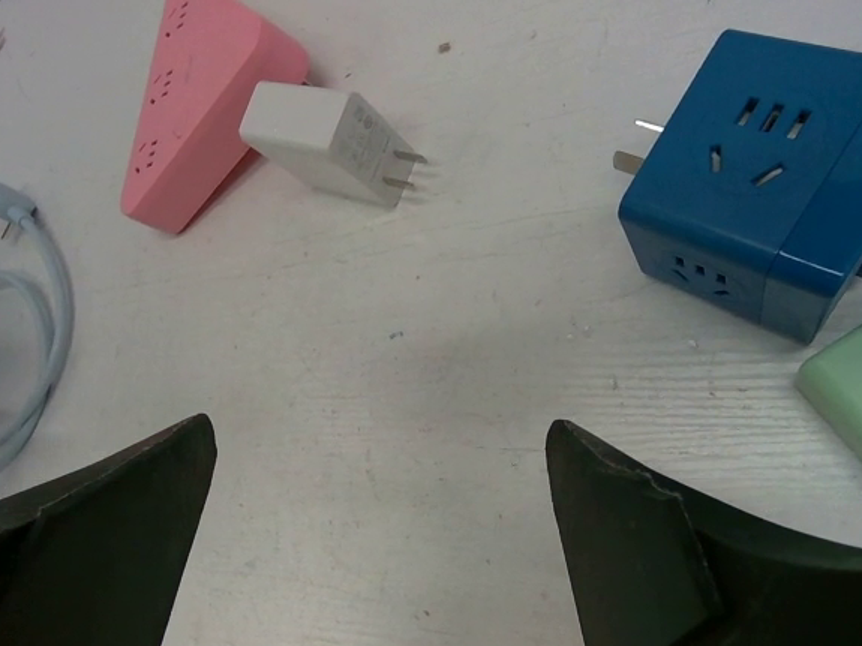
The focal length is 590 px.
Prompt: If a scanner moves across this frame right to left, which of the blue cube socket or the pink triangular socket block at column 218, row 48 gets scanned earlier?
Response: The blue cube socket.

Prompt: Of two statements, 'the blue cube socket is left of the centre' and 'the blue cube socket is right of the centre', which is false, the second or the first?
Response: The first.

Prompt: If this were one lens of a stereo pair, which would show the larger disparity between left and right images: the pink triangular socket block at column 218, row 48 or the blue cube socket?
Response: The blue cube socket.

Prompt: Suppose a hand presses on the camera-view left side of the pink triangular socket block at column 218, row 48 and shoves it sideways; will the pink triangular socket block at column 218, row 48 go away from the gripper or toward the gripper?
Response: Toward the gripper.

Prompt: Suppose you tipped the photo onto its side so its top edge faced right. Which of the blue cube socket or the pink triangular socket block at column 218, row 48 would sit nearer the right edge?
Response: The pink triangular socket block.

